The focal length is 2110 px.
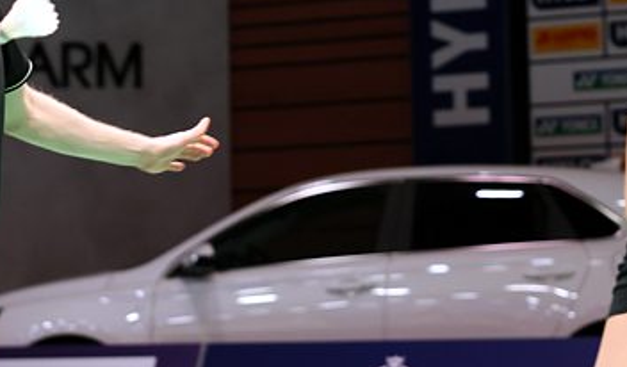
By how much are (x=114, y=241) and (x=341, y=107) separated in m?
2.05

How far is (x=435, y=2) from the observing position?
15728mm

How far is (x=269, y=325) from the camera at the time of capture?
1312 centimetres

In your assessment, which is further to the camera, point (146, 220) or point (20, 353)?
point (146, 220)

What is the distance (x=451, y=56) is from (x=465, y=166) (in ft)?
5.86

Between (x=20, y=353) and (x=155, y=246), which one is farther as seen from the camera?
(x=155, y=246)

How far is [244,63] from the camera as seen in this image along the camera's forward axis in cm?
1685

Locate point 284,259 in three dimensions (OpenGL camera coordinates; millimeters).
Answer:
(-186, -478, -13309)

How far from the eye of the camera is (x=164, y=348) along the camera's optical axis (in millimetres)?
12737

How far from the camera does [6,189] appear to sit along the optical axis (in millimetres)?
16131

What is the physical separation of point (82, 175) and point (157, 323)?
3162mm

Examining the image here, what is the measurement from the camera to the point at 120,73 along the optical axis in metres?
16.4

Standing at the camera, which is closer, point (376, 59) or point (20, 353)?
point (20, 353)

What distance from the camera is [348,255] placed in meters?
13.2

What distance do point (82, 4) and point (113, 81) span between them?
64cm

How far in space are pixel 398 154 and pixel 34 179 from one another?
2817 millimetres

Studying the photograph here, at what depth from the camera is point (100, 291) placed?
13.7 meters

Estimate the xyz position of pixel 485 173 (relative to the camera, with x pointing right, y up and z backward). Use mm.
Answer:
(1057, 60, -13027)

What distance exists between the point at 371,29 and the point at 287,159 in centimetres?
123

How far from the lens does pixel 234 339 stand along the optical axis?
1322 cm

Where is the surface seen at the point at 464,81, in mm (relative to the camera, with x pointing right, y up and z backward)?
(1107, 755, -15580)
